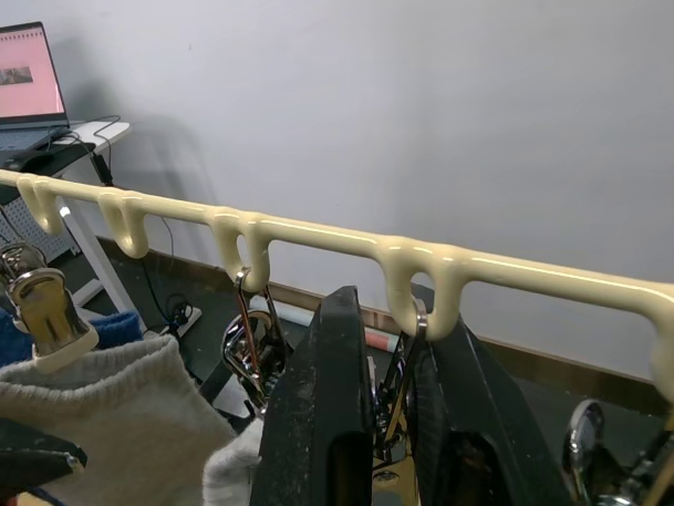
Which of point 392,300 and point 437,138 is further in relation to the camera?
point 437,138

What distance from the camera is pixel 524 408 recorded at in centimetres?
6.3

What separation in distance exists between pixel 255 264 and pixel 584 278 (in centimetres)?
6.6

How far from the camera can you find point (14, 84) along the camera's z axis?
1053mm

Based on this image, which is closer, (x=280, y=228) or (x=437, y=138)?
(x=280, y=228)

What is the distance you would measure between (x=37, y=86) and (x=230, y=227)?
49.08 inches

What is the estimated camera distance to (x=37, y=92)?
1.044 metres

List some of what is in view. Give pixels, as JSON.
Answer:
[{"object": "metal clip", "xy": [397, 398]}]

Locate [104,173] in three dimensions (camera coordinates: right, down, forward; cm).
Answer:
(-51.1, -17.5, 94.7)

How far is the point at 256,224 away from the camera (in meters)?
0.089

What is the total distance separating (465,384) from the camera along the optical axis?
0.065 m

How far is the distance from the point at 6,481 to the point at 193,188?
110.9 cm

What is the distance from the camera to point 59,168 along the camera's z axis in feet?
2.933

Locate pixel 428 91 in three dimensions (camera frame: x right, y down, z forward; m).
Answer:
(0.168, -0.294, 0.782)

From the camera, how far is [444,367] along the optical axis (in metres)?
0.068

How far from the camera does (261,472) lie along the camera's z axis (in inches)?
2.31

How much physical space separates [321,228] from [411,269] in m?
0.020

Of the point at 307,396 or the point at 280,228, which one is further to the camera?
the point at 280,228
